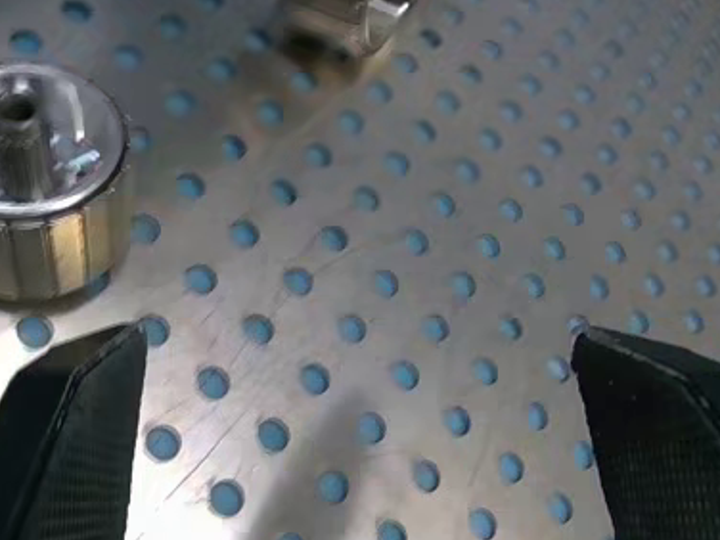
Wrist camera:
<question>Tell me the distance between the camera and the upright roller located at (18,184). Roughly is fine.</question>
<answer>12 centimeters.</answer>
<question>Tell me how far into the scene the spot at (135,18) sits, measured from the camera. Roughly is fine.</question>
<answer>17 centimeters.</answer>
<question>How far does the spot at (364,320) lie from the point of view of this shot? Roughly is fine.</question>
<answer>16 centimeters.</answer>
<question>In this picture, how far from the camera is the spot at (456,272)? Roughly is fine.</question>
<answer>18 centimeters.</answer>
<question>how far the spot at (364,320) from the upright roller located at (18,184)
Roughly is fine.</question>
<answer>8 centimeters.</answer>
